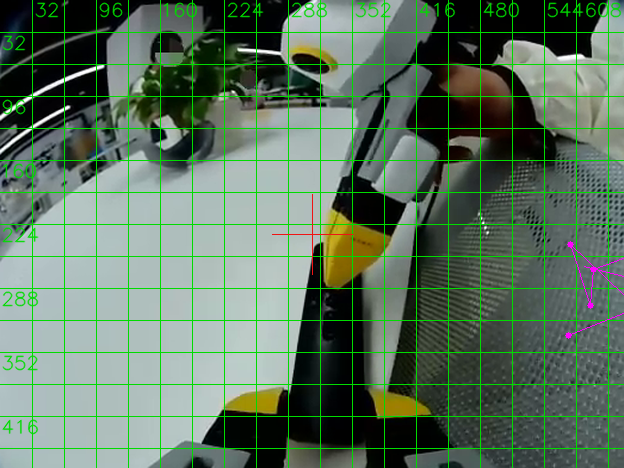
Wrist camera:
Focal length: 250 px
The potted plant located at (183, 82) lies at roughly forty-four centimetres from the camera.
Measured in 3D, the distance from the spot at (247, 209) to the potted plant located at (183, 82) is forty-one centimetres.
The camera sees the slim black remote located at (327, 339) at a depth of twelve centimetres.
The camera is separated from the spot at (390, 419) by seven centimetres.
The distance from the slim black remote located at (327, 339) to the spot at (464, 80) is seventeen centimetres.
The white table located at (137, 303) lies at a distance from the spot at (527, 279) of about twenty-eight centimetres.
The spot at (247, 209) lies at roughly twenty-nine centimetres from the camera.
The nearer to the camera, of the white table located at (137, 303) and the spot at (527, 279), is the spot at (527, 279).
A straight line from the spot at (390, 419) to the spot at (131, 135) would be three hundred thirty centimetres long.
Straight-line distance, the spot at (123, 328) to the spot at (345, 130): sixty-seven centimetres.
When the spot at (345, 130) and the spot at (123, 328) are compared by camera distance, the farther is the spot at (345, 130).
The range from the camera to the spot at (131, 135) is two hundred twenty-four centimetres.
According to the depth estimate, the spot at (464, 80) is eleven centimetres from the camera.
